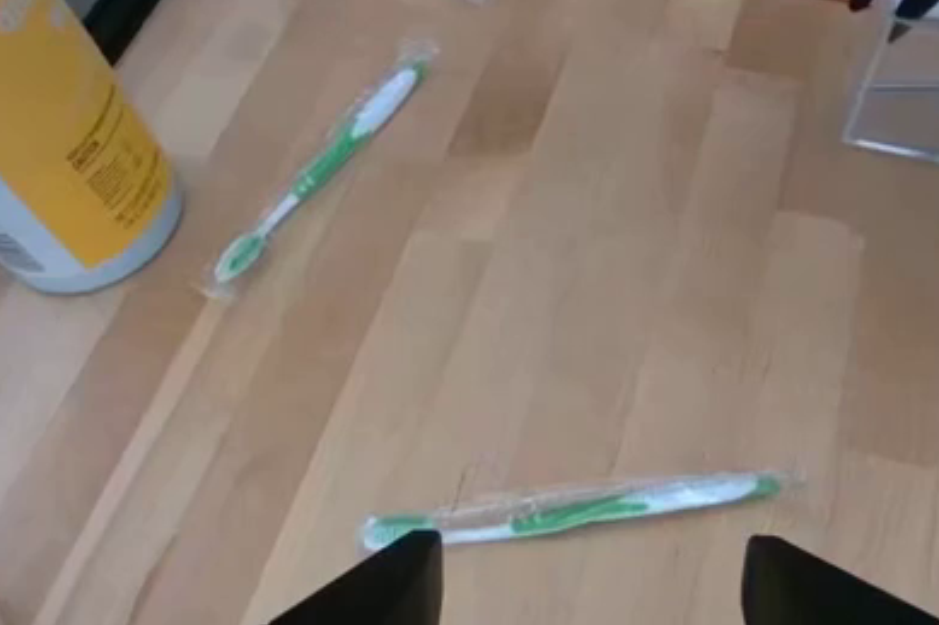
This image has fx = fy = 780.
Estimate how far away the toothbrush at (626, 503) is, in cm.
35.0
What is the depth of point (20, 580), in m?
0.360
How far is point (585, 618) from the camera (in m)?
0.334
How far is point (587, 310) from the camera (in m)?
0.400
